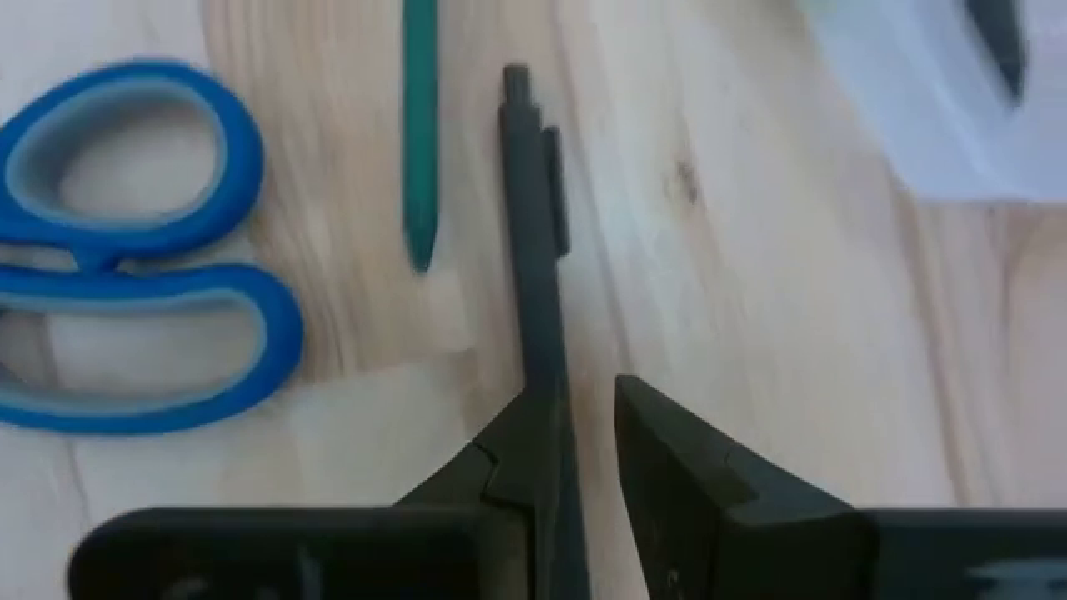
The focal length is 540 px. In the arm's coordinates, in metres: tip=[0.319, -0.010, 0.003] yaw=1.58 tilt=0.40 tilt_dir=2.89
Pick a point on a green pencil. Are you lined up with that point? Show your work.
Green pencil: at (415, 134)
Spot straight below the gripper: (571, 384)
Offset right in the image ≈ -0.035 m
Offset up in the image ≈ 0.056 m
Image right, in the arm's axes = (cos(yaw), sin(yaw)) = (cos(1.58), sin(1.58)) = (-0.009, 1.000)
Image up, in the arm's axes = (-sin(yaw), cos(yaw)) = (-1.000, -0.009)
Move = offset right × image right + offset up × image up = -0.035 × (-0.009, 1.000) + 0.056 × (-1.000, -0.009) = (-0.056, -0.036) m
Goal = tip + move = (0.319, -0.010) + (-0.056, -0.036) = (0.263, -0.046) m
Length of the move = √((-0.056)² + (-0.036)²) = 0.067 m
Lined up (within 0.02 m)? 0.067 ≥ 0.02, so no
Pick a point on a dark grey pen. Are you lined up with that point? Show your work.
Dark grey pen: at (534, 200)
Spot straight below the gripper: (571, 384)
Offset right in the image ≈ -0.009 m
Offset up in the image ≈ 0.042 m
Image right, in the arm's axes = (cos(yaw), sin(yaw)) = (cos(1.58), sin(1.58)) = (-0.009, 1.000)
Image up, in the arm's axes = (-sin(yaw), cos(yaw)) = (-1.000, -0.009)
Move = offset right × image right + offset up × image up = -0.009 × (-0.009, 1.000) + 0.042 × (-1.000, -0.009) = (-0.042, -0.009) m
Goal = tip + move = (0.319, -0.010) + (-0.042, -0.009) = (0.277, -0.019) m
Length of the move = √((-0.042)² + (-0.009)²) = 0.043 m
Lined up (within 0.02 m)? 0.043 ≥ 0.02, so no
